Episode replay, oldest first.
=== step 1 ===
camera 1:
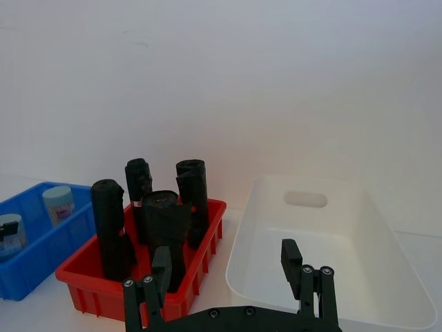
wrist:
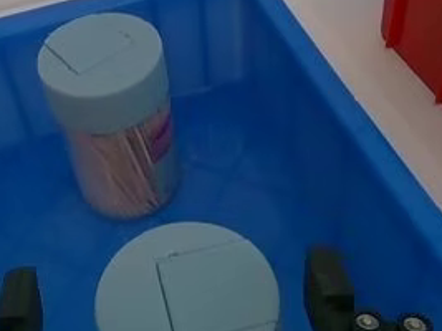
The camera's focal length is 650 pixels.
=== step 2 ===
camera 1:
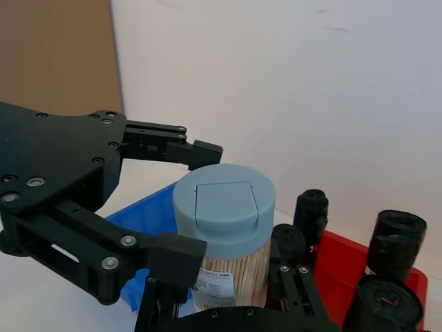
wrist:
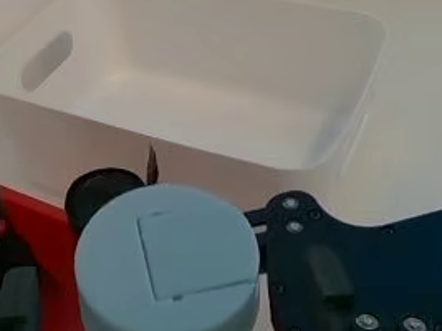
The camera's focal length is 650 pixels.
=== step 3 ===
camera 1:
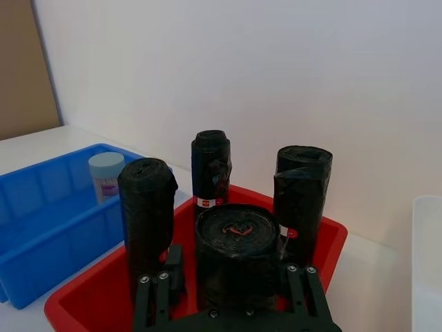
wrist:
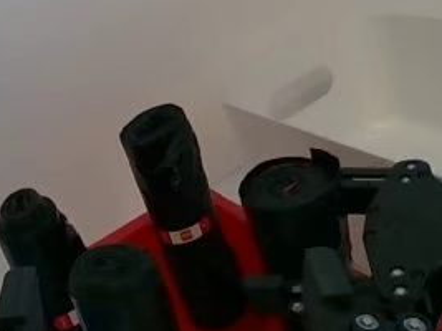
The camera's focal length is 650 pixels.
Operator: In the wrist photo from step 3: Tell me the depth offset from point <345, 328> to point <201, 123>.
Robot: 44.2 cm
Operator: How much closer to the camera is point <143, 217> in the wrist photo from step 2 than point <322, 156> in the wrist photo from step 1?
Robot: 8.6 cm
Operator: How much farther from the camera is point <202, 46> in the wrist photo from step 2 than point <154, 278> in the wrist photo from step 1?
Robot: 45.1 cm
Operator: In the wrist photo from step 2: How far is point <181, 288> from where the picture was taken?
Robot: 16.7 cm
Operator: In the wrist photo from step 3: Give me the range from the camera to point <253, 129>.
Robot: 50.5 cm
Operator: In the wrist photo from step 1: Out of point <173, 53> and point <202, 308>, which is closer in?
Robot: Point <202, 308>
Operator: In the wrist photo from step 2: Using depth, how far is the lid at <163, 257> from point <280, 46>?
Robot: 44.2 cm
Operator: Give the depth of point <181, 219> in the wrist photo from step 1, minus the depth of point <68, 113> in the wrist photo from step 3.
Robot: -23.6 cm
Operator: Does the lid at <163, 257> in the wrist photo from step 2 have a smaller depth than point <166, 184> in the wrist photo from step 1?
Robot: Yes
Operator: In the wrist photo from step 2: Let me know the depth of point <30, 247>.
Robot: 47.7 cm
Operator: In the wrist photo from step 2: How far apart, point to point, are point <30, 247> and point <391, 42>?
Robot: 44.5 cm
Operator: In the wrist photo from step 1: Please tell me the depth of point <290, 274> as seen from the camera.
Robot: 27.5 cm
